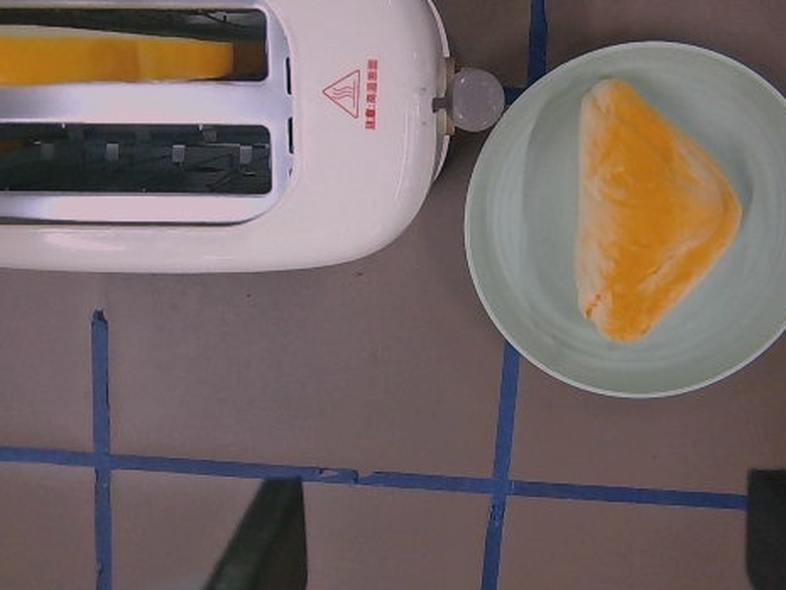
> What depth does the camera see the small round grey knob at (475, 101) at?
Approx. 12.1 in
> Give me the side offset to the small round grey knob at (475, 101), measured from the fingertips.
0.3 in to the left
